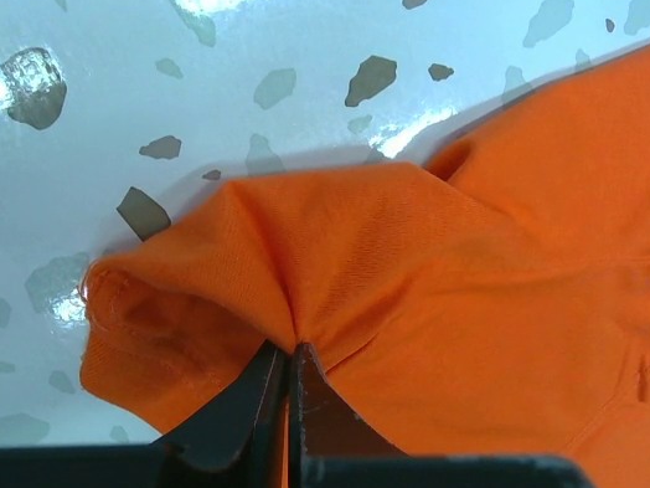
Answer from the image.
The estimated depth of the surface at [455, 257] from the camera is 6.5 in.
By my estimate, the surface at [196, 227] is 5.3 in from the camera.
The camera sees the surface at [277, 391] at a depth of 3.9 in.
